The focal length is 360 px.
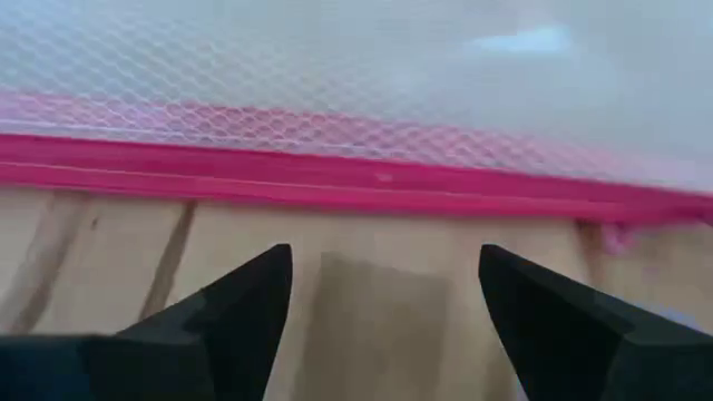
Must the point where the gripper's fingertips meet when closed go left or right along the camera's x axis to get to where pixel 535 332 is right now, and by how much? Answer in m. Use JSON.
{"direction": "right", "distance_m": 0.030}

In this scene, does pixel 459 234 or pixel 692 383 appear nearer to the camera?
pixel 692 383

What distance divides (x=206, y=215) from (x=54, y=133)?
5.2 centimetres

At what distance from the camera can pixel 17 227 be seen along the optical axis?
0.111 m

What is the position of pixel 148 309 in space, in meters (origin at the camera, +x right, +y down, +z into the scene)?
(-0.062, 0.033, 0.110)

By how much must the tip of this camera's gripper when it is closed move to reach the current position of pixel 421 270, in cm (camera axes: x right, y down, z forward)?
(1.3, 0.6, 1.6)

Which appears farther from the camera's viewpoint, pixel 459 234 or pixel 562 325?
pixel 459 234

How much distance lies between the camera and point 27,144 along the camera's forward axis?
0.364 ft

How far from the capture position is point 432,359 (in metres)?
0.116

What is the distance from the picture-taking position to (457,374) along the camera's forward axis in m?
0.115

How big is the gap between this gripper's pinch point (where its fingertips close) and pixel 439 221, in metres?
0.032

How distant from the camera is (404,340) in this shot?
0.117 m

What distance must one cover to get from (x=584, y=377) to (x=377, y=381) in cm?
6.2

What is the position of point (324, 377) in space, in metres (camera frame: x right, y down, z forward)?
(-0.009, 0.054, 0.111)

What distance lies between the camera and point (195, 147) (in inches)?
4.60

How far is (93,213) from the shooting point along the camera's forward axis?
11.6 cm

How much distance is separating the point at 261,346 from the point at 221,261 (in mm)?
45

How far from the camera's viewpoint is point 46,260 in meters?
0.111

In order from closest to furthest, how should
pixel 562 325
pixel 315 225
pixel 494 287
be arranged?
pixel 562 325, pixel 494 287, pixel 315 225

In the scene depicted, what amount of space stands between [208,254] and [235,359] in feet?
0.189

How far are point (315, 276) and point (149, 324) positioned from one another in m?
0.063

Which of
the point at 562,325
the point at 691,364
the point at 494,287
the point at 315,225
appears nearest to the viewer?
the point at 691,364

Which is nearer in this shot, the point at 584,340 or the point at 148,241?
the point at 584,340

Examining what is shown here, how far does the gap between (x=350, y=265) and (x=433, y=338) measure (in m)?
0.036

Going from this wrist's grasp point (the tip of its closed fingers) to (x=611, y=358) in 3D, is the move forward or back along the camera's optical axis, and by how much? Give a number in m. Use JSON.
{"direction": "back", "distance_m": 0.049}

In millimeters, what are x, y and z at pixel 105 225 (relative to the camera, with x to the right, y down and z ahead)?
(-80, 8, 116)

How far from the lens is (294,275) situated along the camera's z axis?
120 mm
